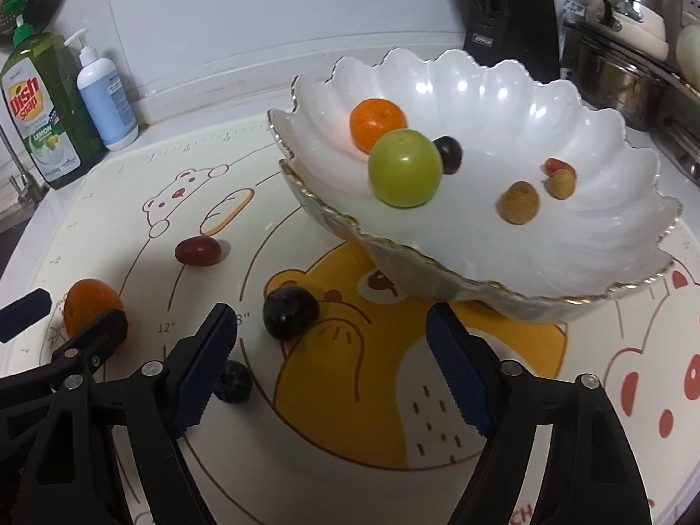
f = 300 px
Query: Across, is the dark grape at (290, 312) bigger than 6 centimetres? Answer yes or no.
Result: no
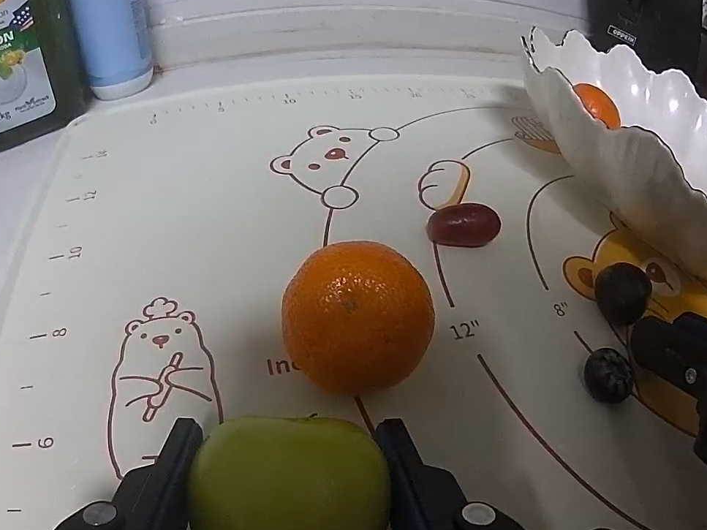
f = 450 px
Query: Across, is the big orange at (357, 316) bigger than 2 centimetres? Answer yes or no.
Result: yes
